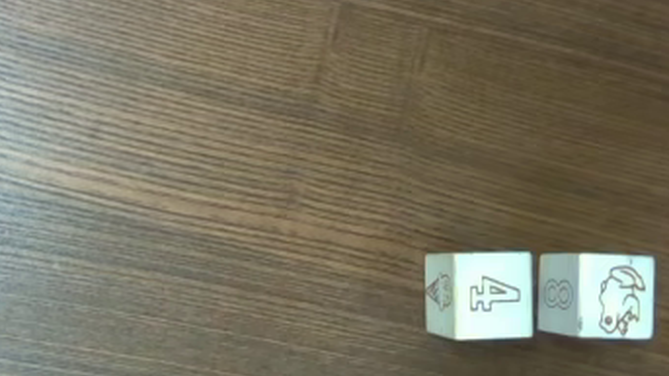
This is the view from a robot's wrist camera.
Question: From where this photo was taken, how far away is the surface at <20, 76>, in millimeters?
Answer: Maybe 226 millimeters.

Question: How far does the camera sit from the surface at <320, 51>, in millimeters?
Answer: Roughly 250 millimeters.

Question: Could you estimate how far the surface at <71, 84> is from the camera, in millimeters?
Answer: The surface at <71, 84> sits about 229 millimeters away.

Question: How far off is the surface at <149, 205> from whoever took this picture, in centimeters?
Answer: The surface at <149, 205> sits about 22.9 centimeters away.

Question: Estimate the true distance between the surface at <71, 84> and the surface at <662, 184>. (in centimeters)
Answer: About 23.9 centimeters.

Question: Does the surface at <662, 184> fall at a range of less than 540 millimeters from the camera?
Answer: yes

